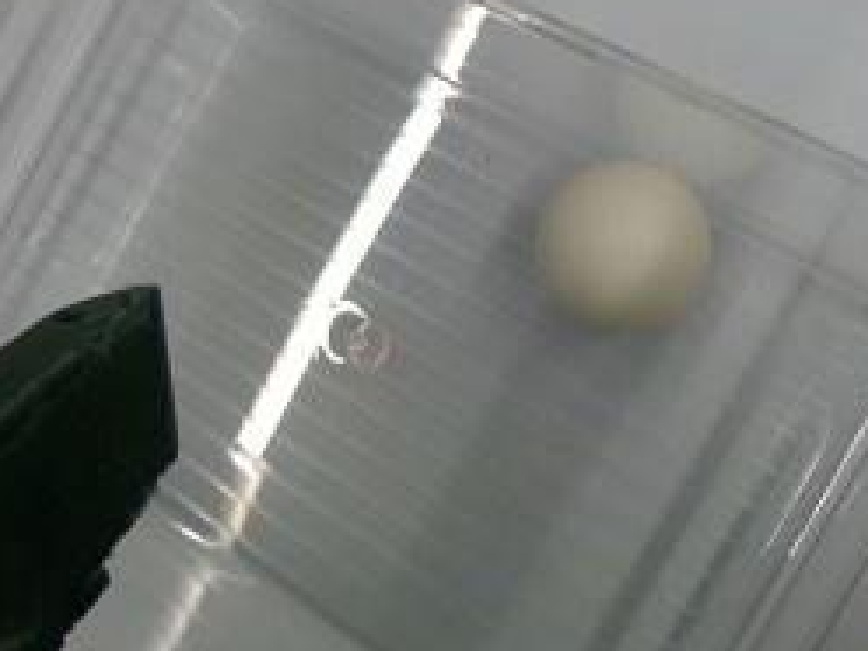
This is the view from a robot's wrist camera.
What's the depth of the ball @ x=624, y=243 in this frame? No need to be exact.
17 cm
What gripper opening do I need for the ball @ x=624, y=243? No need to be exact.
4 cm
